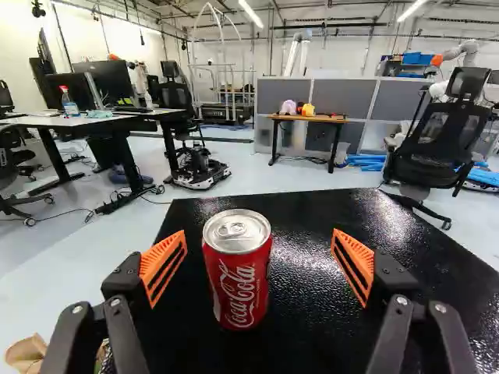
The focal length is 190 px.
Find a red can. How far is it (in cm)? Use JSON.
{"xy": [236, 234], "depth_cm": 15.7}
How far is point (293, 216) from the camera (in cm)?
35.0
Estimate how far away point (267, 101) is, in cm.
290.7
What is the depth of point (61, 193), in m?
2.00
